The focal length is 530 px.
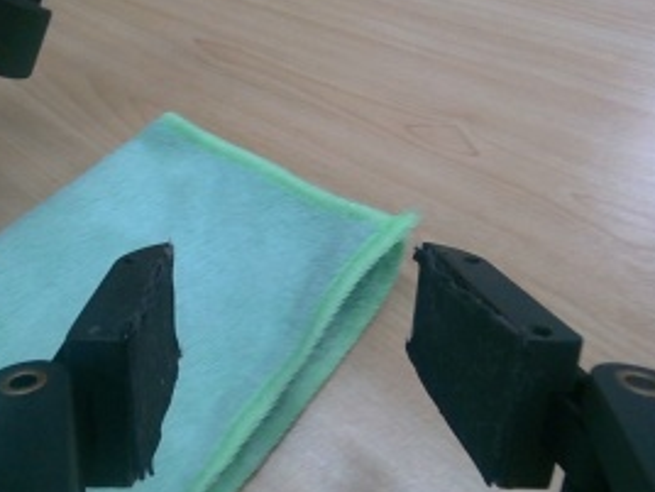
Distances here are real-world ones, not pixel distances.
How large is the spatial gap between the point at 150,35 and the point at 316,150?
0.423 ft

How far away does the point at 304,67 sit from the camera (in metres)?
0.261

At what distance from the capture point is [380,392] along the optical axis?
159mm

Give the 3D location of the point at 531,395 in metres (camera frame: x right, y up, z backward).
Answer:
(0.025, -0.019, -0.070)

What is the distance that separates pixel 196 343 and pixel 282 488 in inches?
1.97

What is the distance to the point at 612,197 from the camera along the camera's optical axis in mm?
212

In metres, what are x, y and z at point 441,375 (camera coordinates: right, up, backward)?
(0.017, -0.020, -0.086)

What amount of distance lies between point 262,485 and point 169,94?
181 millimetres

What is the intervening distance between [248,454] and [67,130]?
0.168 meters

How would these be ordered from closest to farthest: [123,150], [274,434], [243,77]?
[274,434] < [123,150] < [243,77]

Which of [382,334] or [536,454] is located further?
[382,334]

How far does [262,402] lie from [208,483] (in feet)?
0.082

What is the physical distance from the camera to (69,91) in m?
0.246

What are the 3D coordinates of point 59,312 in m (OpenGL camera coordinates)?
(-0.088, -0.022, -0.165)

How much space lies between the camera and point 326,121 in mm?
236

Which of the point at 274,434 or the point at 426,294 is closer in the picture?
the point at 426,294

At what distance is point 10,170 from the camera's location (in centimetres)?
21.1

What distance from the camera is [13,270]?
17.1 centimetres

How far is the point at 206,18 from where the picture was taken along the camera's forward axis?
0.288 metres

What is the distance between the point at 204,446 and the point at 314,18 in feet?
0.760

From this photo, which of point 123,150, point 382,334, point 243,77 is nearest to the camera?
point 382,334

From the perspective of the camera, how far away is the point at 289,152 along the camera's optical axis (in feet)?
0.730
